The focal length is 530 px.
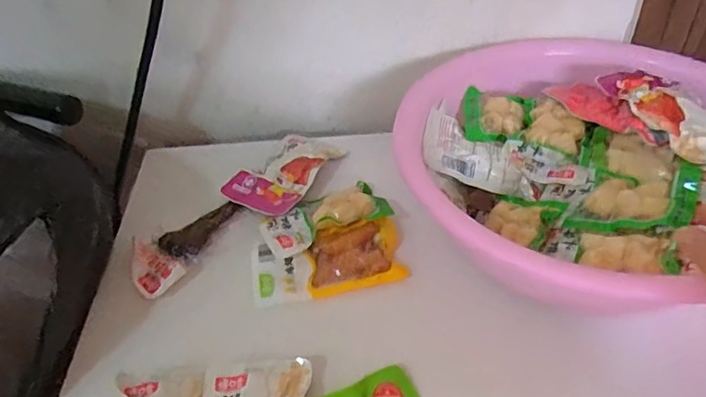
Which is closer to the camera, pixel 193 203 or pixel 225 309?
pixel 225 309

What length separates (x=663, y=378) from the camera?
14.30 inches

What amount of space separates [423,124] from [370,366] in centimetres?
23.0

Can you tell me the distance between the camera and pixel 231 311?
1.496 ft

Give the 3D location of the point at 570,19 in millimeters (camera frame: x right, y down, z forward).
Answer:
(239, -196, 587)

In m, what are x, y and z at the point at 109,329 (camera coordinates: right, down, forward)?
(-0.207, 0.111, 0.454)

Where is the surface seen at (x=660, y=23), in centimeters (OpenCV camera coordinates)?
(33.1, -18.9, 57.7)

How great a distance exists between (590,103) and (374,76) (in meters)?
0.233

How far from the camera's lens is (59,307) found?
405mm

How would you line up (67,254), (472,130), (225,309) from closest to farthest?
(67,254) → (225,309) → (472,130)

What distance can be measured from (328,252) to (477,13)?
304 millimetres

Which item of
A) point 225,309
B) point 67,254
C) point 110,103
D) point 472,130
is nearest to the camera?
point 67,254

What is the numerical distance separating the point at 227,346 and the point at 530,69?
1.410ft

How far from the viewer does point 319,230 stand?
20.29 inches

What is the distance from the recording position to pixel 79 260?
413 mm

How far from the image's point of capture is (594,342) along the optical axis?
1.293ft

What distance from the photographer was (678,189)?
1.415 ft

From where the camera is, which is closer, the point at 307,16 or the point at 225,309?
the point at 225,309

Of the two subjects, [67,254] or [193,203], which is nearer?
[67,254]

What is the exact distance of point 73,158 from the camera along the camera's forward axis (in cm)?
46.6

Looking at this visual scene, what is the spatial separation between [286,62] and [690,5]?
436 millimetres

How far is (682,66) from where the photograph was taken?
1.774 feet

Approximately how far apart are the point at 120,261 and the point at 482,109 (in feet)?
1.267
